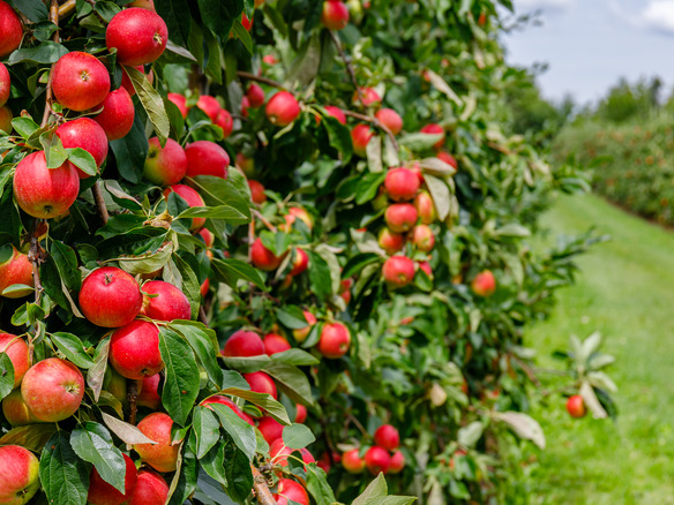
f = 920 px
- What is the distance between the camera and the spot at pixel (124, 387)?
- 1.129m
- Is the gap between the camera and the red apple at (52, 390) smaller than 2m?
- Yes
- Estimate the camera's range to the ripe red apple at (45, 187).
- 0.990m
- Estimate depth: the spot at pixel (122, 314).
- 1.041m
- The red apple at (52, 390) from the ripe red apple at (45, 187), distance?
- 0.216m
